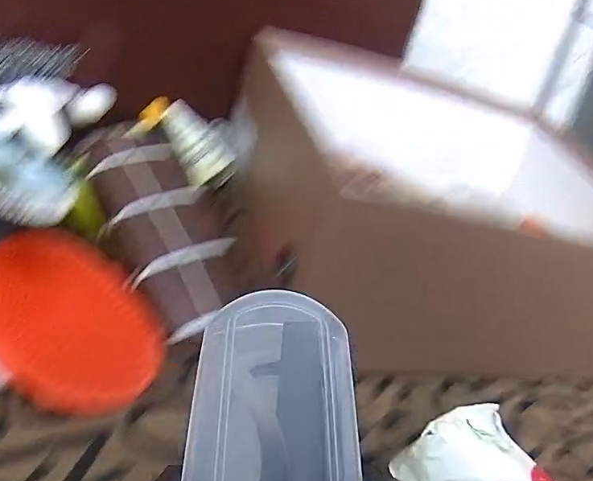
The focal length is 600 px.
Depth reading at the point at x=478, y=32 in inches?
22.5

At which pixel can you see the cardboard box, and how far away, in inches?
x=450, y=238, 11.2 inches

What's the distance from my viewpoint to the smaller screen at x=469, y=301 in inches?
Not in view

